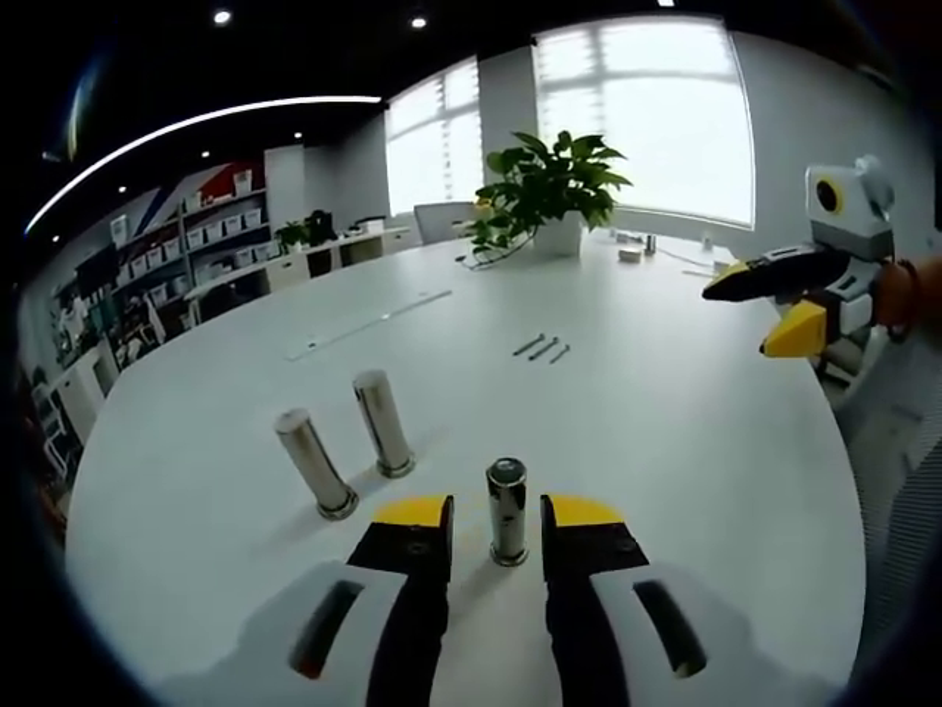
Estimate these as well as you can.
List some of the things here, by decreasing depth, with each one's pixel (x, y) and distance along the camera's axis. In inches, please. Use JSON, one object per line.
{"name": "white storage bin", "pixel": [243, 258], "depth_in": 136.8}
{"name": "white storage bin", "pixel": [253, 217], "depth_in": 136.1}
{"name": "white window blind", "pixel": [433, 131], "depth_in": 121.3}
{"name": "green potted plant", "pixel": [295, 236], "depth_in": 103.1}
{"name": "gray office chair", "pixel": [434, 221], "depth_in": 63.4}
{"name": "green potted plant", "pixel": [543, 193], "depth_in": 27.4}
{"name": "silver metal cylinder", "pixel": [373, 389], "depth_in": 6.0}
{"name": "silver metal cylinder", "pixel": [295, 430], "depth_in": 4.9}
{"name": "silver metal cylinder", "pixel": [505, 477], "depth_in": 3.9}

